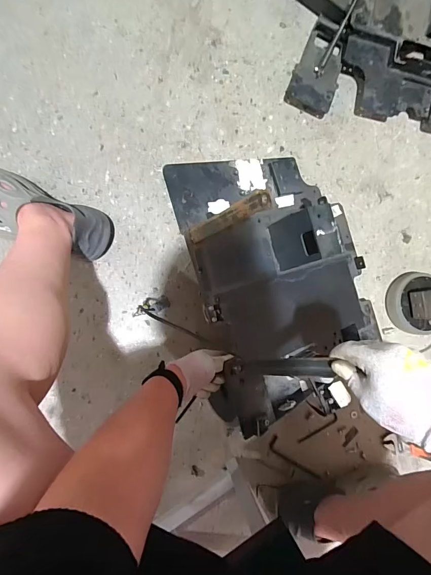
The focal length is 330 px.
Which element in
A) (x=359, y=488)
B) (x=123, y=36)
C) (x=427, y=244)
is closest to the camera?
(x=359, y=488)

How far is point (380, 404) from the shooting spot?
347mm

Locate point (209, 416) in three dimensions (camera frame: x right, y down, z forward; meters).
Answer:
(-0.014, 0.285, 0.740)

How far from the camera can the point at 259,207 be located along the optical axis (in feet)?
1.35

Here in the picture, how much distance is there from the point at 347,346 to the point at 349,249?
444mm

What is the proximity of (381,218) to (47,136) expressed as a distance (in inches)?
31.73

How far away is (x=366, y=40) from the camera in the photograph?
0.78 m

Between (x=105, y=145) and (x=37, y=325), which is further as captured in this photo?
(x=105, y=145)

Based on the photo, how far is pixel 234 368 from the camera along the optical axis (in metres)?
0.58

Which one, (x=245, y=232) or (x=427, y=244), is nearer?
(x=245, y=232)

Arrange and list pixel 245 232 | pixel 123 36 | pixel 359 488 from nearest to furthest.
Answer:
pixel 245 232 < pixel 359 488 < pixel 123 36

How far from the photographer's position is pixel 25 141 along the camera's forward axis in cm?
73.2

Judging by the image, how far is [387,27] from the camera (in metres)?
0.75

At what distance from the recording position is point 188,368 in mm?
529

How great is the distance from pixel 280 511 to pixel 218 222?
25.05 inches

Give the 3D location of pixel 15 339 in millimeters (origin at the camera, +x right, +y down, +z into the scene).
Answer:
(-234, 61, 391)

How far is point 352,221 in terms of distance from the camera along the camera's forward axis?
82.7 cm

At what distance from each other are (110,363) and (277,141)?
64.1 centimetres

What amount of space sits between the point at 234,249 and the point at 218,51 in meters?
0.53

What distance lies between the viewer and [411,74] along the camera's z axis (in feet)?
2.60

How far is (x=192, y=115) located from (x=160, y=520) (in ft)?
2.84

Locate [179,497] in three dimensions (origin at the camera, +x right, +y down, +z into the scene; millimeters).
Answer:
(-77, 445, 707)
